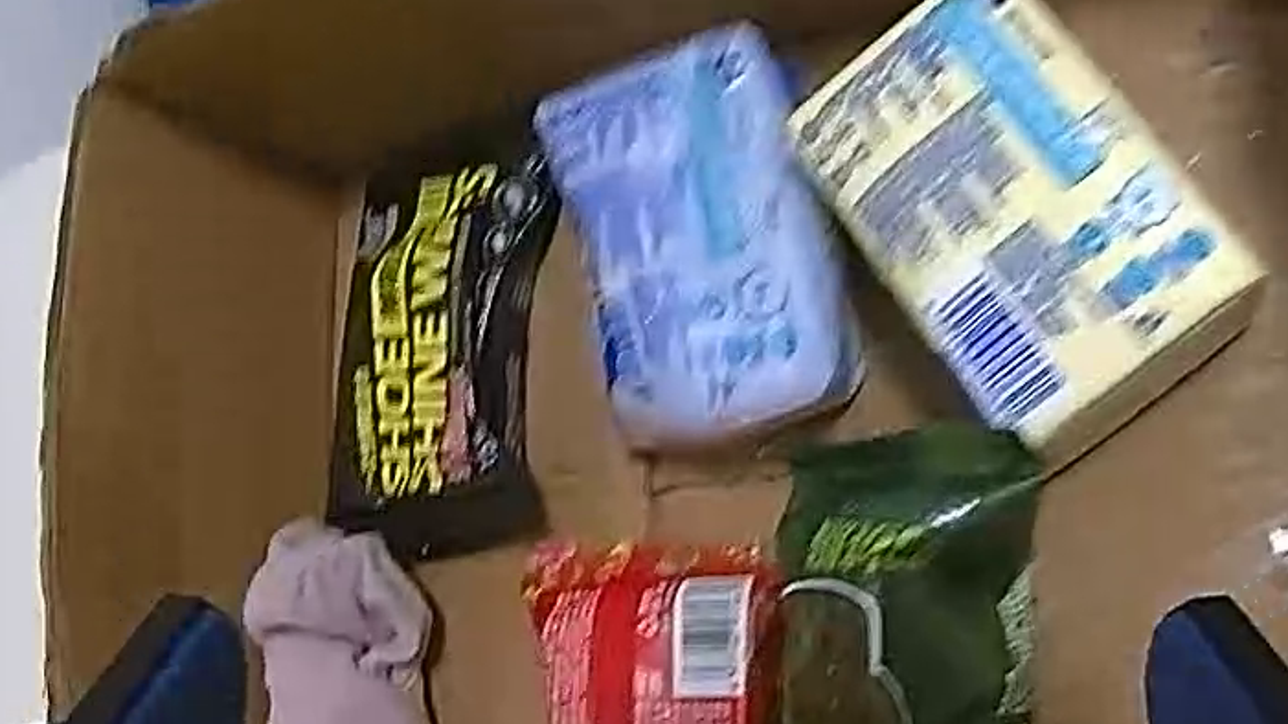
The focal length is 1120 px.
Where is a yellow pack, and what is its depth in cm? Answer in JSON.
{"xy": [1024, 197], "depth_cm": 21.9}
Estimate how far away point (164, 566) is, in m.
0.297
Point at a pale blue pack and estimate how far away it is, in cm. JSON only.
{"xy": [697, 261], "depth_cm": 27.2}
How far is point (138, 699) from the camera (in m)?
0.084
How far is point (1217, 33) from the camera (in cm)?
25.5
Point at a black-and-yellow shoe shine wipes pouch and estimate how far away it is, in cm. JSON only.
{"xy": [438, 361], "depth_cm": 31.5}
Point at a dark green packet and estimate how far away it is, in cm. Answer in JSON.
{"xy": [910, 684], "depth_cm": 21.3}
